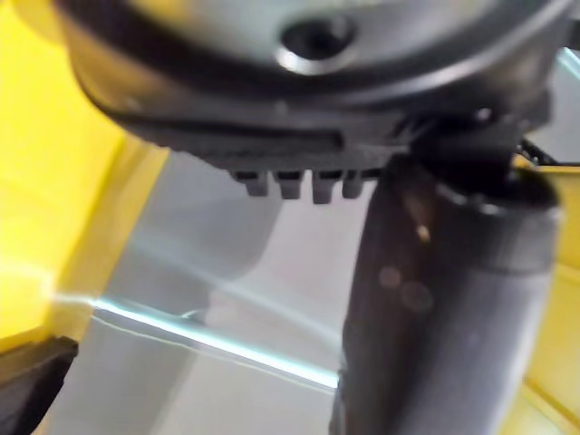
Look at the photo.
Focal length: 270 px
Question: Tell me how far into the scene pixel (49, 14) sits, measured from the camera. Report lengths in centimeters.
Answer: That's 14.0 cm.

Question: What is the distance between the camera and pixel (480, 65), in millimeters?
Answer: Estimated at 40 mm.

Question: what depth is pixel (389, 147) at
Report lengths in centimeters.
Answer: About 5.4 cm.

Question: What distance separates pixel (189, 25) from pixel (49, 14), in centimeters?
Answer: Approximately 17.9 cm.

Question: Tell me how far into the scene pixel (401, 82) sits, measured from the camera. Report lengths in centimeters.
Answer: Somewhere near 4.2 cm.

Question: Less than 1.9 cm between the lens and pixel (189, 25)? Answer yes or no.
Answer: no

